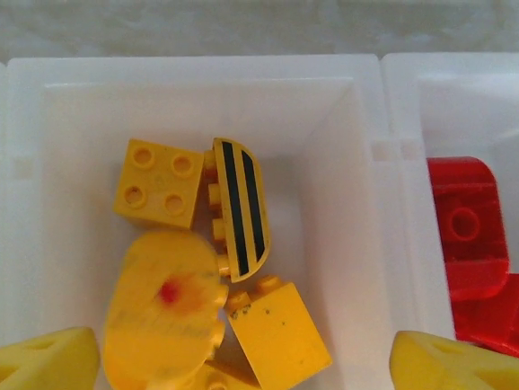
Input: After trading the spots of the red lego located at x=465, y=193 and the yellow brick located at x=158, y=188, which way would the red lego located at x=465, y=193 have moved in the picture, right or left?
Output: left
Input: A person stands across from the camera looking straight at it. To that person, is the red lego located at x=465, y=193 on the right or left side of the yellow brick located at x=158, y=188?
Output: left
